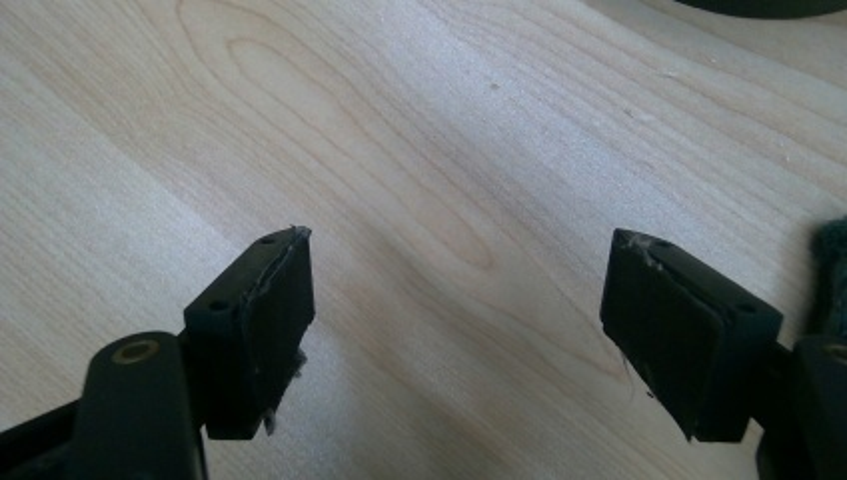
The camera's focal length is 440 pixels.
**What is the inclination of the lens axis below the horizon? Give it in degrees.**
86°

